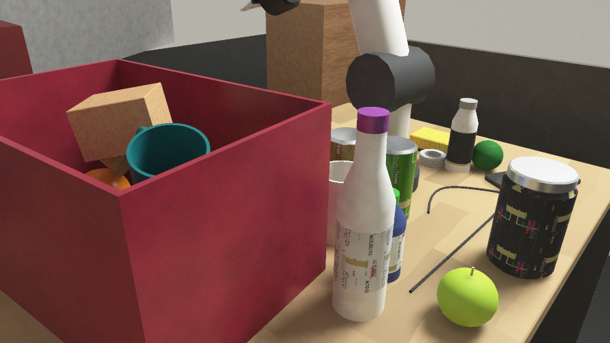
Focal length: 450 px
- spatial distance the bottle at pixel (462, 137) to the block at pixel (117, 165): 58 cm
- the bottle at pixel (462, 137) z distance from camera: 81 cm
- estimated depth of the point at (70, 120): 47 cm
